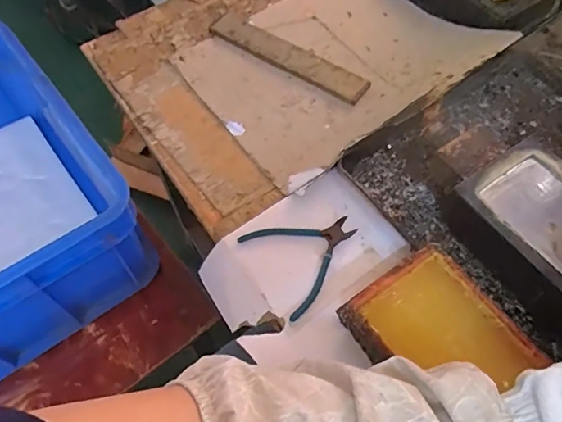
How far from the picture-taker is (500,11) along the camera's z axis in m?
0.793

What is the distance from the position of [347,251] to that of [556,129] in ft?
1.277

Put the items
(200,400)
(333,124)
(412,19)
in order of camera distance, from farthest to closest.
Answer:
1. (412,19)
2. (333,124)
3. (200,400)

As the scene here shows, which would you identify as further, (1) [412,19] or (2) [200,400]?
(1) [412,19]

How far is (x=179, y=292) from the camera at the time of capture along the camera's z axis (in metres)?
0.695

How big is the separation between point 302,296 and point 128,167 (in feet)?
3.728

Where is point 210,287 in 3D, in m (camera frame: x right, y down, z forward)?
(-0.089, 0.097, 0.600)

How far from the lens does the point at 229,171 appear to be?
0.695m

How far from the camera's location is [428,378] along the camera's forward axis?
0.338 meters

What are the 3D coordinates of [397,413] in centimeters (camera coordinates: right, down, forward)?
(8.2, 14.2, 32.6)

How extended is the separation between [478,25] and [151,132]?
56.1 centimetres

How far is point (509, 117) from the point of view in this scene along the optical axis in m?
0.713

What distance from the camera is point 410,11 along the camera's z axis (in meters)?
0.858

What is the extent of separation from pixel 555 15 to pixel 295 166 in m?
0.579

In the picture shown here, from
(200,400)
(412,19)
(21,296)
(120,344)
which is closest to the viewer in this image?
(200,400)

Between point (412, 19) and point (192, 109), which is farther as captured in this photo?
point (412, 19)

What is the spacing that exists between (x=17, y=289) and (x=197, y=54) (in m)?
0.479

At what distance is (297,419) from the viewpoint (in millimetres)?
300

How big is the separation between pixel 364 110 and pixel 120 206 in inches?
15.99

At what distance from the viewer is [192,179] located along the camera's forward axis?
68.8 centimetres

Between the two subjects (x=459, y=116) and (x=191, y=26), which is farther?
(x=191, y=26)

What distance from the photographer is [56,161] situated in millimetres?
803

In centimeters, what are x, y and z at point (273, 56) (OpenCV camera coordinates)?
(-1.3, -26.1, 80.6)
